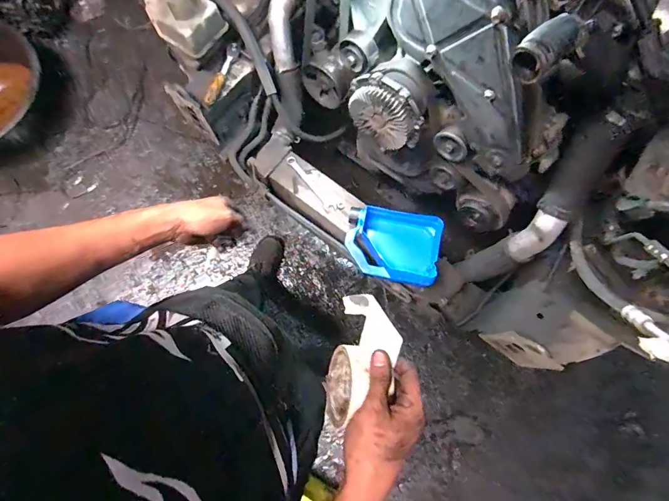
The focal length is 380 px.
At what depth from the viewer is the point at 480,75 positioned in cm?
60.1

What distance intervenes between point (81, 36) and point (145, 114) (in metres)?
0.521

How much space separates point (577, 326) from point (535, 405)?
18.24 inches

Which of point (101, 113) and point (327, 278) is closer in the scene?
point (327, 278)

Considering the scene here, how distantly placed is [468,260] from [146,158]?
1.389 meters

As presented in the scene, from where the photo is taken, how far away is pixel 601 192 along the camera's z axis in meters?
0.734

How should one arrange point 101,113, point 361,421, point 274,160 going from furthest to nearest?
point 101,113
point 274,160
point 361,421

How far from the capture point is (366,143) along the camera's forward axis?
1.032 metres

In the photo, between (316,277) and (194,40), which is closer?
(194,40)

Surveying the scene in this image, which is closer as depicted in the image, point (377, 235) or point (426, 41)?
point (426, 41)

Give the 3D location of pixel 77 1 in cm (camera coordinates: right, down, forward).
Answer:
(-115.0, -111.3, 168.9)

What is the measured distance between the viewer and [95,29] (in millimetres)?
1726

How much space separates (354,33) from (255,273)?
96.2cm

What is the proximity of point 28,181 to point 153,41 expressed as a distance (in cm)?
82.0

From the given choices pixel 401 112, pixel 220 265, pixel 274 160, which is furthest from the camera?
pixel 220 265

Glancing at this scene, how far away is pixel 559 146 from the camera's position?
700mm

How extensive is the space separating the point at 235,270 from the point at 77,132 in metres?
0.907

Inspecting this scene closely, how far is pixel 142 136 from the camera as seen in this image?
1.610m

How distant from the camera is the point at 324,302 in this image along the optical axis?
147.0 centimetres

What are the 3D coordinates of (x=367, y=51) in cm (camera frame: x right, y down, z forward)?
(6.3, -38.4, 72.6)

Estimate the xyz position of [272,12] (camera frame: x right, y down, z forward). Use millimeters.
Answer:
(-149, -575, 913)

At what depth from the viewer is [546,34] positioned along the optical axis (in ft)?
1.394

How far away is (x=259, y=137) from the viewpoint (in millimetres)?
1066
